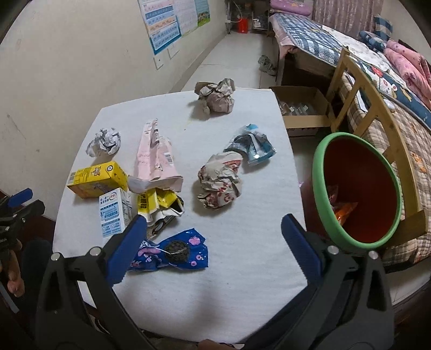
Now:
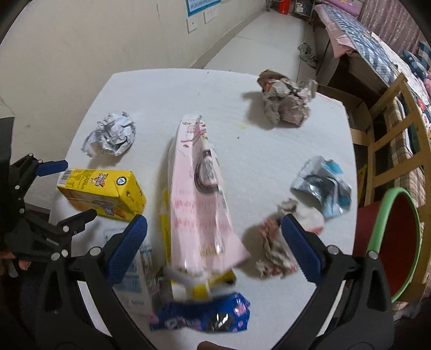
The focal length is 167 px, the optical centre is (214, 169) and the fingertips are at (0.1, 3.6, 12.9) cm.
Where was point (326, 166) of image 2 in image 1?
[246, 128]
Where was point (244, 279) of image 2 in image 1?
[198, 218]
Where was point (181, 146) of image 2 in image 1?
[144, 133]
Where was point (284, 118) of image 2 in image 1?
[214, 109]
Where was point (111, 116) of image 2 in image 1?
[104, 129]
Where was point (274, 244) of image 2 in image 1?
[204, 176]
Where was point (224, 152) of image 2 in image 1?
[175, 139]
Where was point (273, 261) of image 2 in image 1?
[206, 188]
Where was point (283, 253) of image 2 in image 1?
[209, 179]
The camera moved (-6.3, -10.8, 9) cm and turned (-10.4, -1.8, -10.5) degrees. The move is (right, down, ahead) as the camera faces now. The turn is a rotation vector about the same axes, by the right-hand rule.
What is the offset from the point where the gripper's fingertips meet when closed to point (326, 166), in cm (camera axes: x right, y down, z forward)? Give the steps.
In image 1: (246, 128)
Lens distortion: noticeable, but triangulation still works here
Corrected for the turn = (246, 128) rotated by (10.4, 1.8, 10.5) degrees = (264, 101)
Disparity in y = 101 - 166 = -65 px
Pixels from centre = 101 - 169 = -68 px
Depth = (focal length · move down - pixels from centre · move ahead) / disparity = (167 · (-10.8) - (-68) · 9) / (-65) = (-1803.6 - (-612)) / (-65) = -1191.6 / (-65) = 18.3 cm
Right of the camera ≈ 14.7 cm
Down from the camera ≈ -0.4 cm
From the fingertips = (right, down, depth) - fingertips = (14.7, -0.4, 18.3) - (0.1, 3.6, 12.9) = (14.6, -4.0, 5.4) cm
Between the fingers? no
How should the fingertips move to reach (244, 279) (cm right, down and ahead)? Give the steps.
In image 1: (198, 218)
Lens distortion: too large to triangulate
Depth ≈ 16.6 cm
Right of the camera ≈ 3.6 cm
Down from the camera ≈ 13.4 cm
From the fingertips = (right, down, depth) - fingertips = (3.6, 13.4, 16.6) - (0.1, 3.6, 12.9) = (3.5, 9.8, 3.7) cm
Between the fingers? no
